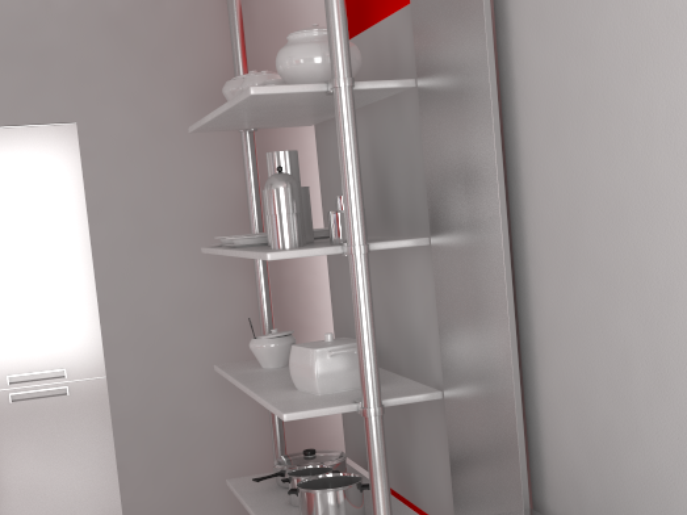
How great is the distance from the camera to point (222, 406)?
5.66 m

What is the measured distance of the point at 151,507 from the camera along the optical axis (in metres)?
5.58

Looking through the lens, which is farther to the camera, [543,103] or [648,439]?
[543,103]

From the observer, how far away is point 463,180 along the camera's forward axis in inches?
133

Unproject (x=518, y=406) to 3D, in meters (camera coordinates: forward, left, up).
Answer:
(3.15, -0.48, -0.41)

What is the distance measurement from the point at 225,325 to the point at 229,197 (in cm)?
61

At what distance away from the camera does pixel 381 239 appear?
3.97 metres

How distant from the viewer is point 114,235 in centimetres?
552

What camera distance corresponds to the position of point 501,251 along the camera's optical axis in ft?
10.3

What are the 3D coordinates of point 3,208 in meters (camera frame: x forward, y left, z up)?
(5.40, 1.51, 0.21)

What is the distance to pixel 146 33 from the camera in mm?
5546

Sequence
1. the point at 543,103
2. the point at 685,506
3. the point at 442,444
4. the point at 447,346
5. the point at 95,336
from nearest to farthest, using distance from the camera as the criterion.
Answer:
the point at 685,506 → the point at 543,103 → the point at 447,346 → the point at 442,444 → the point at 95,336

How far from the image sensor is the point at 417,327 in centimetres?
417

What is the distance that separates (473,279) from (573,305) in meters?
0.52

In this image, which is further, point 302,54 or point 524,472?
point 302,54

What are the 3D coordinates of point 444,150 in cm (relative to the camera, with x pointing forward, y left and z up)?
(350, -30, 32)

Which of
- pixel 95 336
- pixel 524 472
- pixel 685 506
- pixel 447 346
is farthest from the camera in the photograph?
pixel 95 336

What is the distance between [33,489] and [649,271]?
3.75 meters

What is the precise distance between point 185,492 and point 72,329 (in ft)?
3.07

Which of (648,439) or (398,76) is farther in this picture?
(398,76)

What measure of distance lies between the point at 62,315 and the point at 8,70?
111cm

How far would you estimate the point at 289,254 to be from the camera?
12.1 feet

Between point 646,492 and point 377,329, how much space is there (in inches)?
84.8
